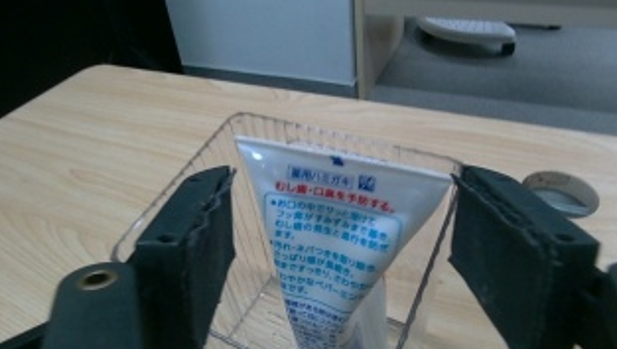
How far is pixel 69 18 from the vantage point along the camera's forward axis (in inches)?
48.91

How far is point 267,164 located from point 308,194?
0.02m

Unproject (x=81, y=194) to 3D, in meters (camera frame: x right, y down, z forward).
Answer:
(-0.189, 0.016, 0.356)

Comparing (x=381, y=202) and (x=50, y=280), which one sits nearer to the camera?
(x=381, y=202)

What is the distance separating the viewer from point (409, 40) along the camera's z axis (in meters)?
1.90

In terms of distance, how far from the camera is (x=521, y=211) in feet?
0.26

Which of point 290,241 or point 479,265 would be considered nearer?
point 479,265

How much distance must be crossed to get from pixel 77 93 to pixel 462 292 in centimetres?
46.8

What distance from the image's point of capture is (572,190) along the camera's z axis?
1.001 feet

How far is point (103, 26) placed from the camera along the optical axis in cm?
131.4

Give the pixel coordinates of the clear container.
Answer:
(217,156)

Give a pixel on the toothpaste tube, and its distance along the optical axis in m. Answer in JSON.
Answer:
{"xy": [332, 249], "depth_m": 0.126}

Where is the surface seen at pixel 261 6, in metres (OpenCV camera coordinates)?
(-0.159, -0.565, 1.435)

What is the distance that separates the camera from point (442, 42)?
185.1 centimetres

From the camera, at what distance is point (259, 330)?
0.799ft

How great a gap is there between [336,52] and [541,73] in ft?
2.54

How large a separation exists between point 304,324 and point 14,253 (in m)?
0.28

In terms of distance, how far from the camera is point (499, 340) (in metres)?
0.23

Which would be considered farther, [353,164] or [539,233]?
[353,164]
